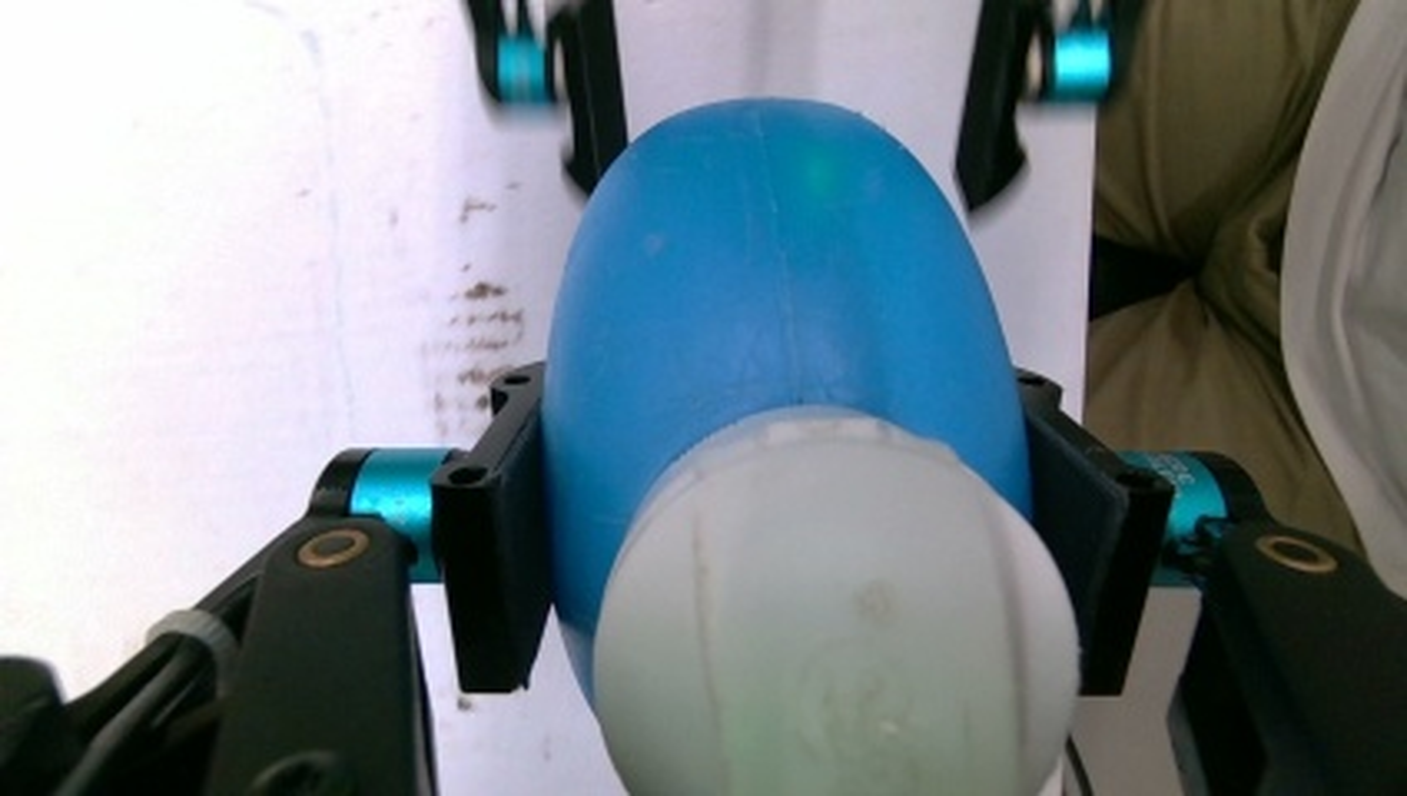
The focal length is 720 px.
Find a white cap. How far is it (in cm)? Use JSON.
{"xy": [837, 655], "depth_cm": 5.2}
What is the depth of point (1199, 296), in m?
0.447
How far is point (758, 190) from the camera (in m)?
0.085
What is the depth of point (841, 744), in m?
0.050
